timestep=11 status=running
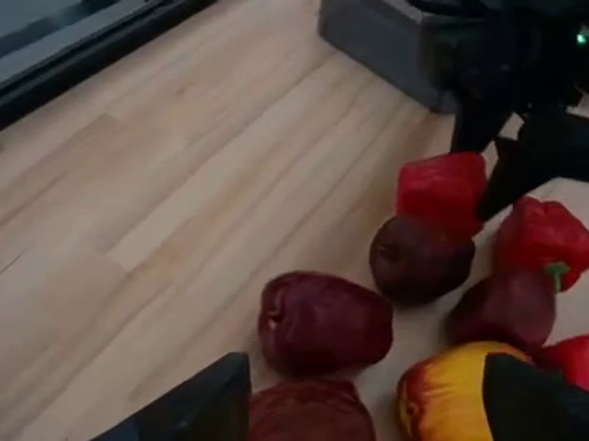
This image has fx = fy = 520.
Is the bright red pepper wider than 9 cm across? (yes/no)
no

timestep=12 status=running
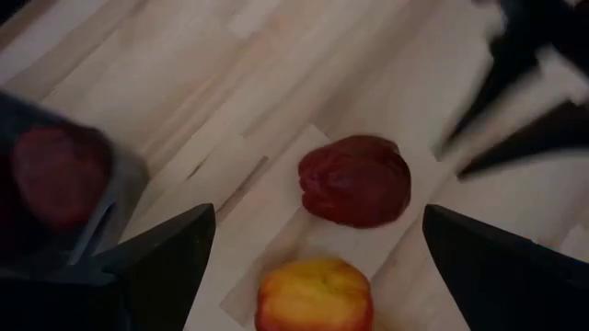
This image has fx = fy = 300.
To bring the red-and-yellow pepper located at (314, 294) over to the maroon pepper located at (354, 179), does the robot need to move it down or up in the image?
up

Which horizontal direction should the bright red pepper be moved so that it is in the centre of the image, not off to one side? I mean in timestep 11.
left

